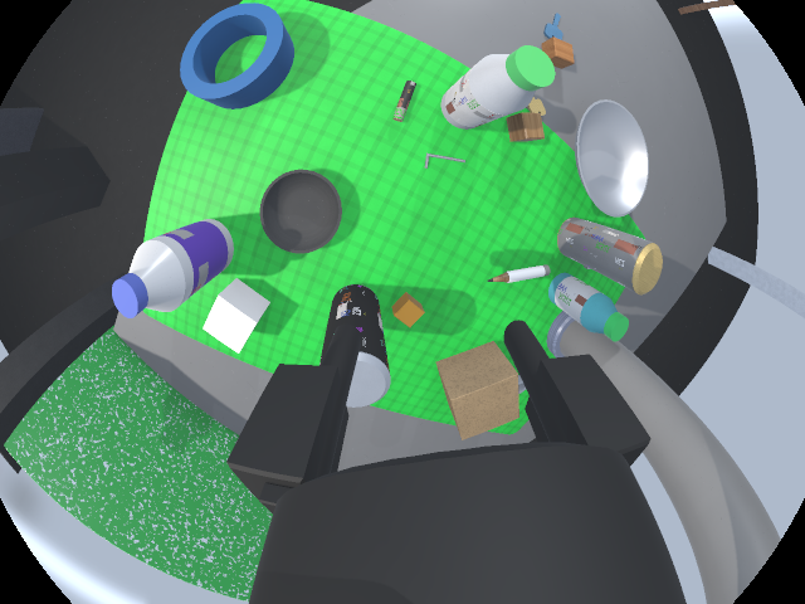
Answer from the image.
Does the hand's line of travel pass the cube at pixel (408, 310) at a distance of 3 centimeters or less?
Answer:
No.
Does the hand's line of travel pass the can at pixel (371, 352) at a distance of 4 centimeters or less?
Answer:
No.
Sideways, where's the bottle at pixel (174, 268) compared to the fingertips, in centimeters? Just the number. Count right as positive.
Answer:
-18.8
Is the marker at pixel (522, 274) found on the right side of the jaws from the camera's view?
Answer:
Yes.
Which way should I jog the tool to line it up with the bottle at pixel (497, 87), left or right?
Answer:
right
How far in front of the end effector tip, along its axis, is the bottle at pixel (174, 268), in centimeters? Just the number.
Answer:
4.4
